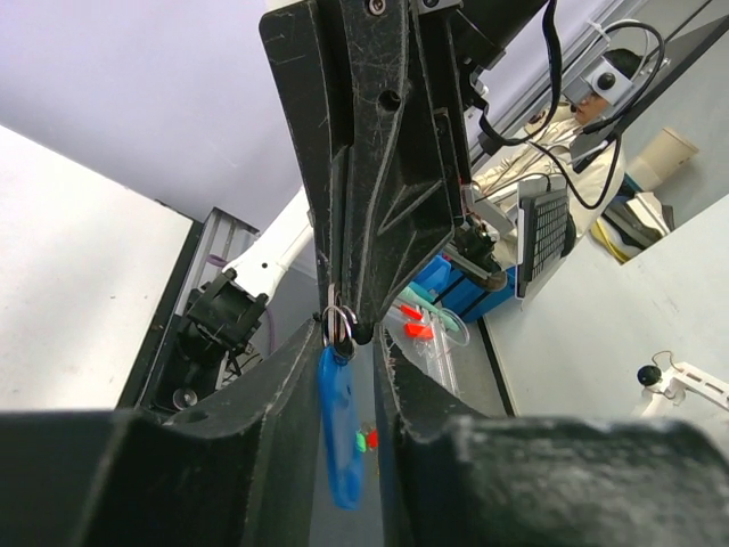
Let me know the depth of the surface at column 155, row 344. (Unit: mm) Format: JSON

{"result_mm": 577}

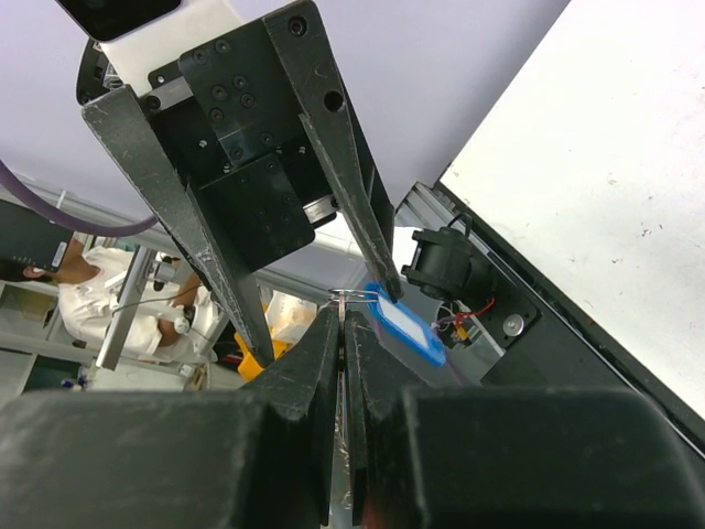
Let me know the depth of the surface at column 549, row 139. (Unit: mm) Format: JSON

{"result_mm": 625}

